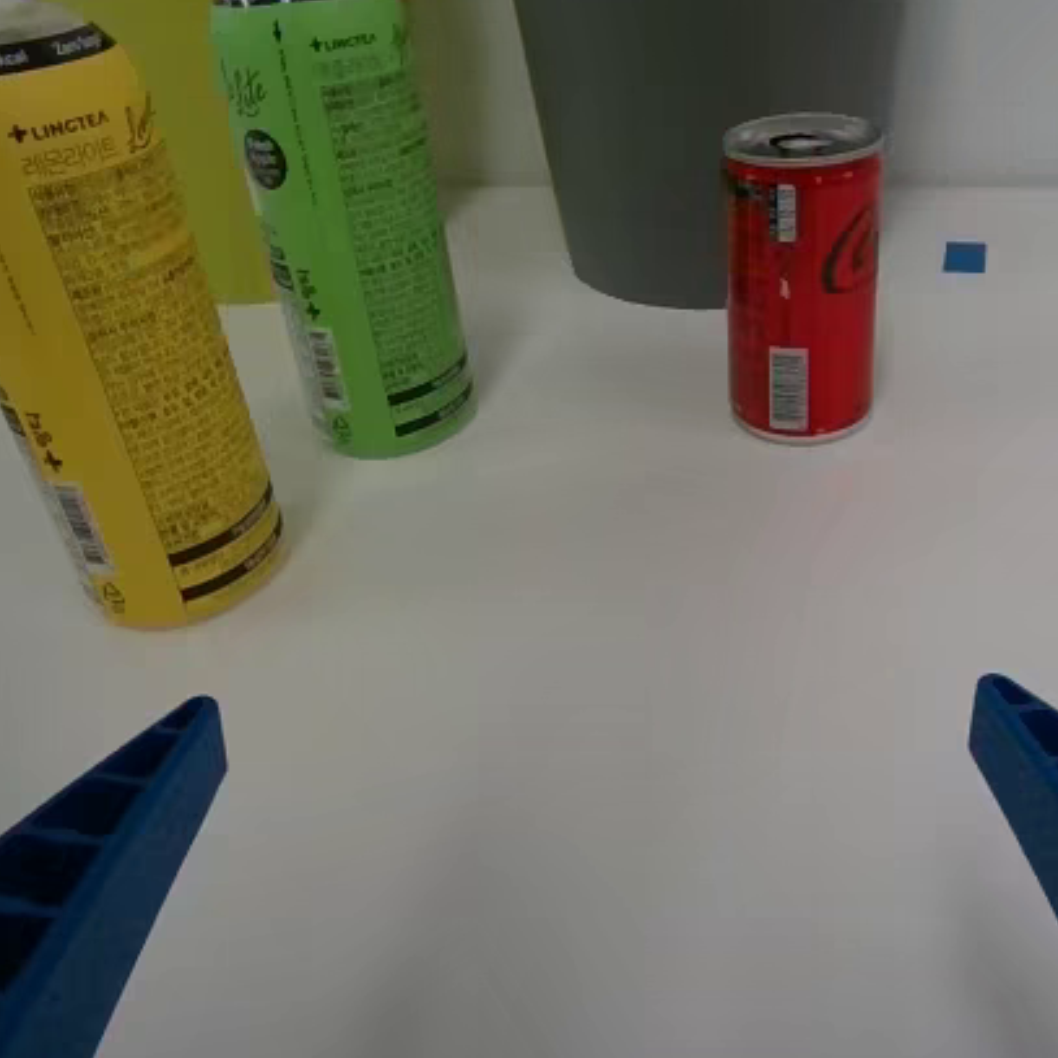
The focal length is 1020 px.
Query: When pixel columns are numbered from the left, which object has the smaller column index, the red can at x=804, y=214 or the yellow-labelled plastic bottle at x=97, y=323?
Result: The yellow-labelled plastic bottle
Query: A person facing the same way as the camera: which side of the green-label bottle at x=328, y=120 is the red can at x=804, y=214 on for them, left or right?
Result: Right
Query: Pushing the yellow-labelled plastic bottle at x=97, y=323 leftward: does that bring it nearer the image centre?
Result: No
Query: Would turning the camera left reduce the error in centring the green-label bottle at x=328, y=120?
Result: Yes
